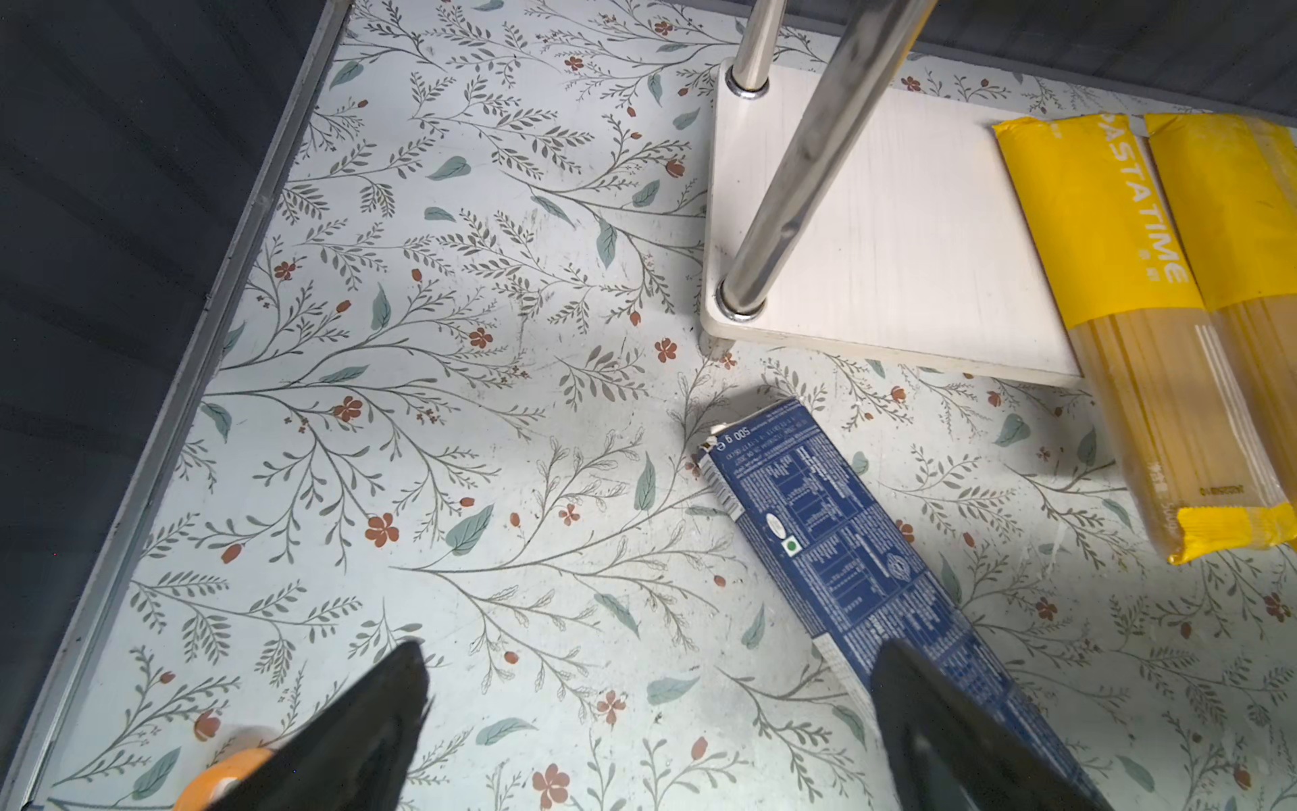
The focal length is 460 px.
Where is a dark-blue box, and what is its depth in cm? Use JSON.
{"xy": [862, 589], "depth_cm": 25.3}
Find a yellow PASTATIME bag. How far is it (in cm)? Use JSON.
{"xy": [1159, 420], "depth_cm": 25.1}
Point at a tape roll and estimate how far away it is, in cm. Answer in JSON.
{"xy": [209, 787], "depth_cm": 21.4}
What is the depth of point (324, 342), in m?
0.30
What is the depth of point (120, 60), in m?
0.27
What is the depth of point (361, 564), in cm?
26.5
